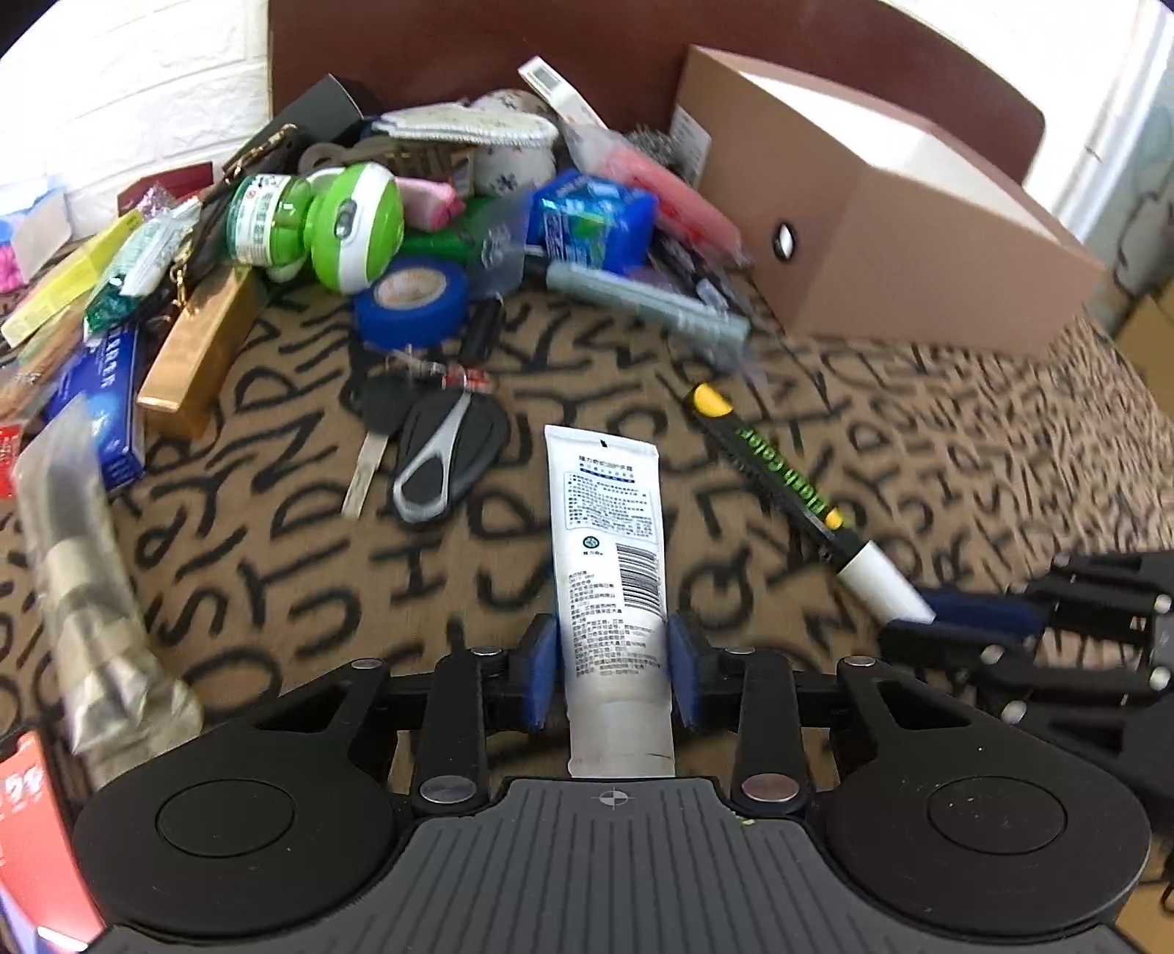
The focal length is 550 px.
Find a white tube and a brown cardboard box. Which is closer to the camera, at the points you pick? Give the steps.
White tube: at (604, 535), depth: about 15.3 cm
Brown cardboard box: at (880, 213), depth: about 23.3 cm
Compare the depths: 15.3 < 23.3
Closer to the camera: white tube
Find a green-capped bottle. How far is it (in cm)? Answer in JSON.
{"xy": [322, 219], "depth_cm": 18.6}
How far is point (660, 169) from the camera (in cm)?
27.2
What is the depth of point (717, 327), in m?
0.231
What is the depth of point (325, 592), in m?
0.164
